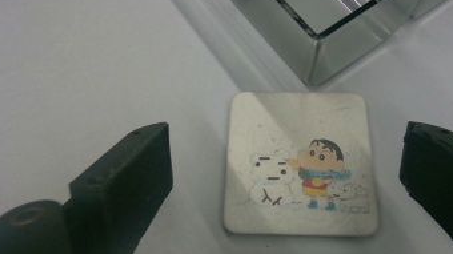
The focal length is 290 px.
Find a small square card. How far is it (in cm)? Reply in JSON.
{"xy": [301, 189], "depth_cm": 11.4}
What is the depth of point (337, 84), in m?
0.133
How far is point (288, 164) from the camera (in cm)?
11.9
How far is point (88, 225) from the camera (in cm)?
5.9
